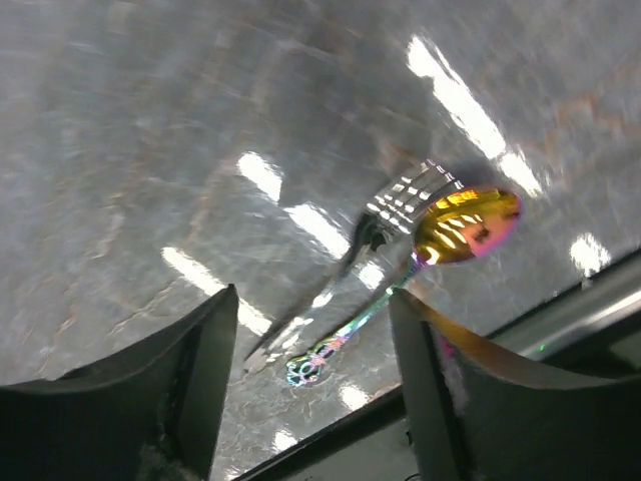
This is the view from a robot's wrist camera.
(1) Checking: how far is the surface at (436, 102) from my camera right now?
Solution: It's about 15.8 cm away.
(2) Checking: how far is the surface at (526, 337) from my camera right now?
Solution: It's about 20.4 cm away.
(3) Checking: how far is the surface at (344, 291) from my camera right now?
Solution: It's about 20.5 cm away.
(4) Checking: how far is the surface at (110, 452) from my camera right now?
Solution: It's about 6.1 cm away.
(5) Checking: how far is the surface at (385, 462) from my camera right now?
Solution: It's about 26.7 cm away.
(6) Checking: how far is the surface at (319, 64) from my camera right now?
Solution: It's about 15.6 cm away.
